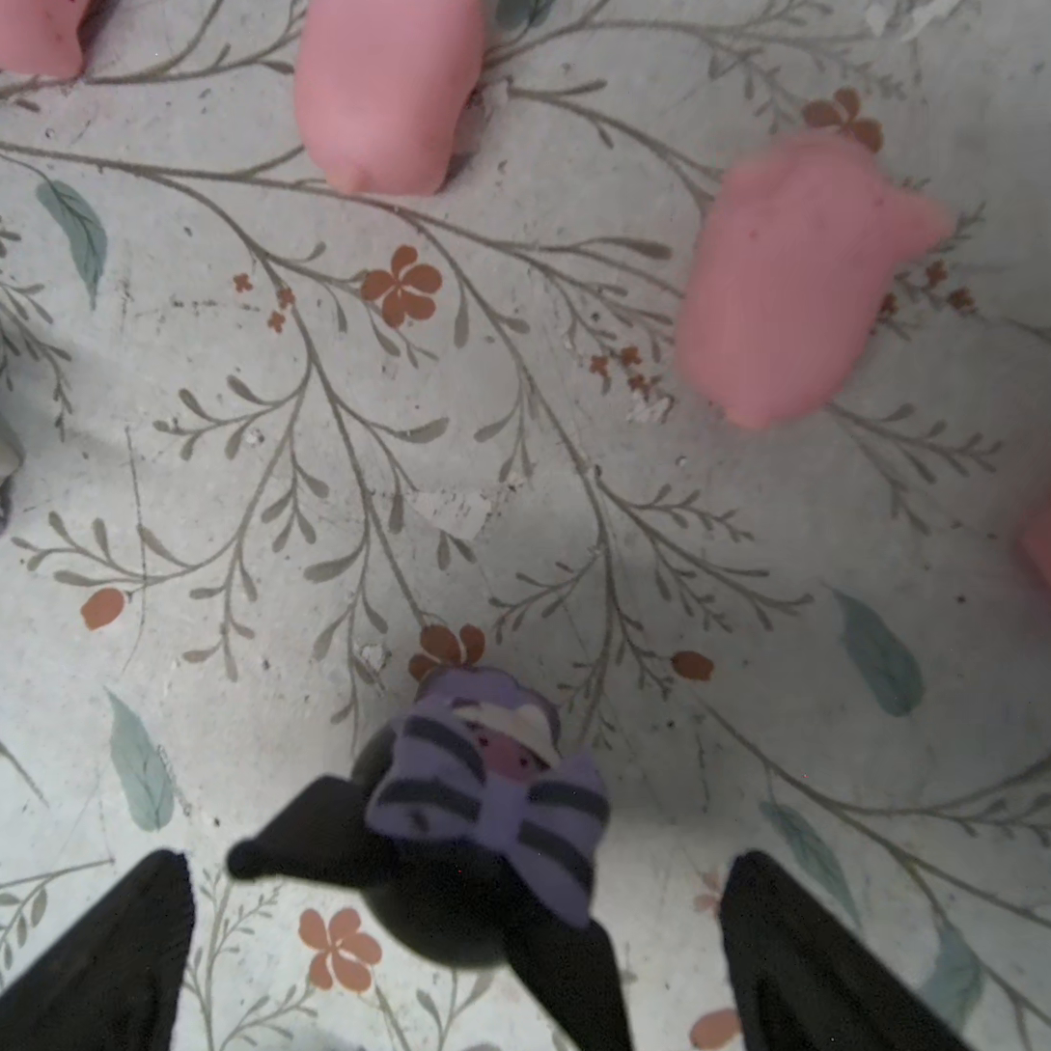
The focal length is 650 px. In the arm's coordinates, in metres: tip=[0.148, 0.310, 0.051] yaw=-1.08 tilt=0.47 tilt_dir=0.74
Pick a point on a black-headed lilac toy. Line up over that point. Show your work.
Black-headed lilac toy: at (484, 823)
Spot straight below the gripper: (451, 886)
Gap right in the image ≈ 0.006 m
Gap up in the image ≈ 0.015 m
Image right, in the arm's axes = (cos(yaw), sin(yaw)) = (cos(-1.08), sin(-1.08)) = (0.471, -0.882)
Image up, in the arm's axes = (-sin(yaw), cos(yaw)) = (0.882, 0.471)
Move = gap right × image right + gap up × image up = 0.006 × (0.471, -0.882) + 0.015 × (0.882, 0.471) = (0.016, 0.002) m
Goal = tip + move = (0.148, 0.310) + (0.016, 0.002) = (0.164, 0.312) m
Length of the move = √(0.016² + 0.002²) = 0.016 m
Already lined up (within 0.02 m)? 0.016 < 0.02, so yes
